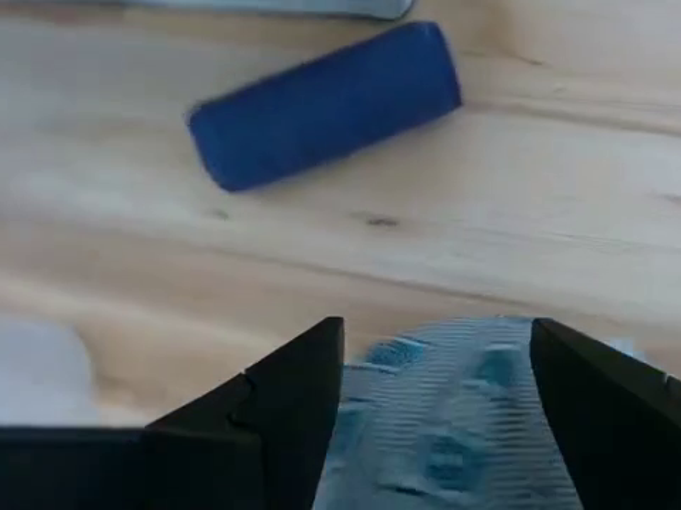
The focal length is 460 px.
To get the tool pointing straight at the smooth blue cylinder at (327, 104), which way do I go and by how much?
left 37 mm, up 48 mm
